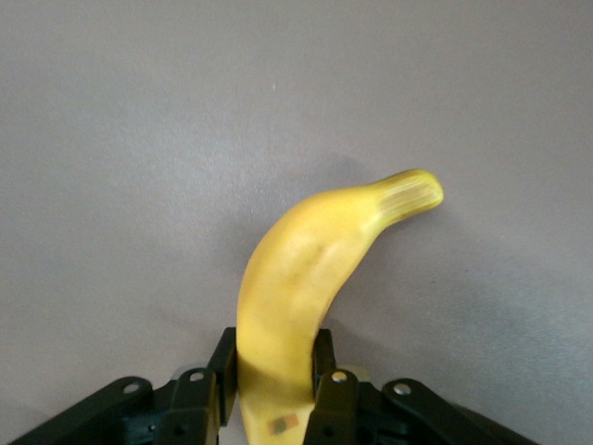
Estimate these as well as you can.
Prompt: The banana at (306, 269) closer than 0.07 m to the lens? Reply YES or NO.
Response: NO

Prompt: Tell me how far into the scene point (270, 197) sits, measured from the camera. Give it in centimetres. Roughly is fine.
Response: 18 cm

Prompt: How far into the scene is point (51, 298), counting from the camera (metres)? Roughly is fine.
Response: 0.19 m

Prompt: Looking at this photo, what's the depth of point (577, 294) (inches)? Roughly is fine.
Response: 7 in

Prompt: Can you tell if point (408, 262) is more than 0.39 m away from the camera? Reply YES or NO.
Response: NO

